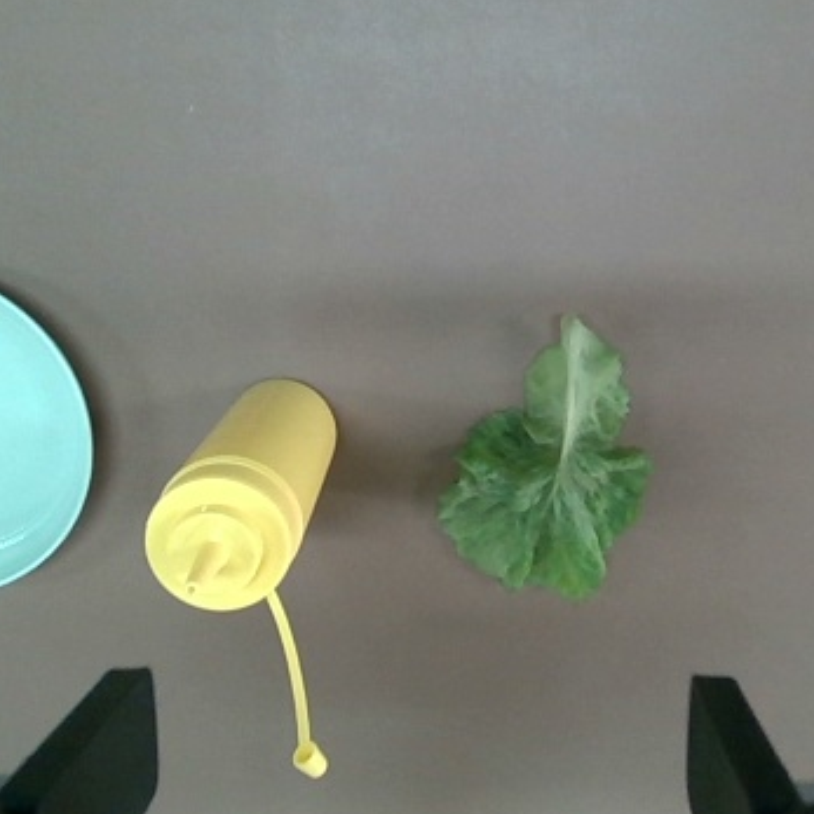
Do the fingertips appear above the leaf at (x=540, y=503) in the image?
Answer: No.
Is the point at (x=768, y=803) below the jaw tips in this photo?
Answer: Yes.
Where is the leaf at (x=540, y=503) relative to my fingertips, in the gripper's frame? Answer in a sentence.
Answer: Shift 4.3 cm to the right, 6.5 cm down and 36.8 cm forward.
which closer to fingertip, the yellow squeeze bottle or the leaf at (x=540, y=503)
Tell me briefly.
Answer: closer: the yellow squeeze bottle
